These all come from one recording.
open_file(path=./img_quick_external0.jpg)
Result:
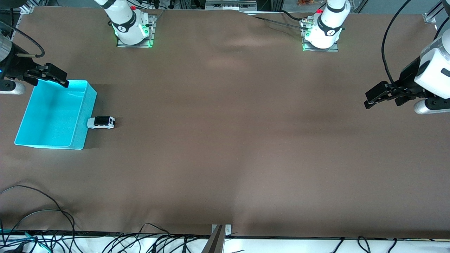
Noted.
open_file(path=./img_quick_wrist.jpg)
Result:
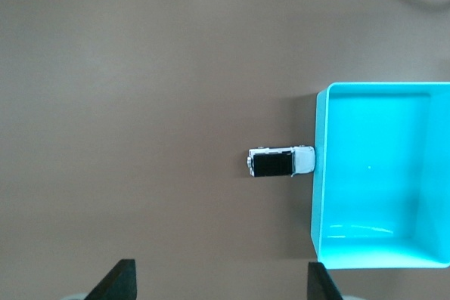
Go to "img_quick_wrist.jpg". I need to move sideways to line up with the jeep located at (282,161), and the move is 83 millimeters right.
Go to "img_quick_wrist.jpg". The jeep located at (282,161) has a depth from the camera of 533 millimeters.
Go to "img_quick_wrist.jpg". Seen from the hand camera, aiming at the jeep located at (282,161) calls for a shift up.
